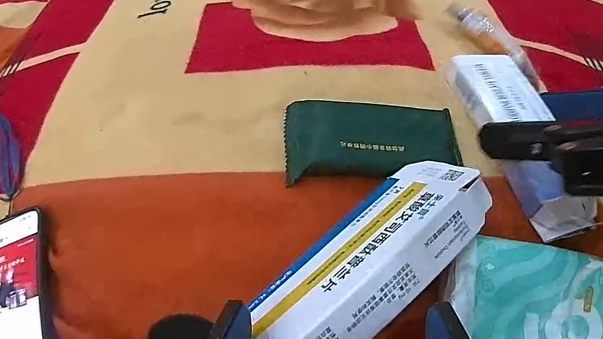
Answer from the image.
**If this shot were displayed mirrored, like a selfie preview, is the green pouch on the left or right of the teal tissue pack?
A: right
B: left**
A

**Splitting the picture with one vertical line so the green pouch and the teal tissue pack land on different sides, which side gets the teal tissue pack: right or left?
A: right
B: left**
A

